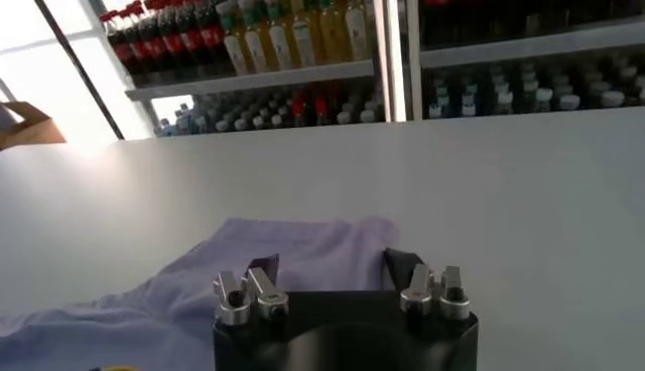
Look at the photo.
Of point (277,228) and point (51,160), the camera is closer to point (277,228).
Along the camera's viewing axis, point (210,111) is 1200 millimetres out.
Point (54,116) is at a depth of 2405 millimetres.
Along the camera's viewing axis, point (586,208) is 230 millimetres out.
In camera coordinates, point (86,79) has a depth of 1062 millimetres.
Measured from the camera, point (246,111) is 1146 millimetres away.
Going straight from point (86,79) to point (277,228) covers 1138 millimetres.
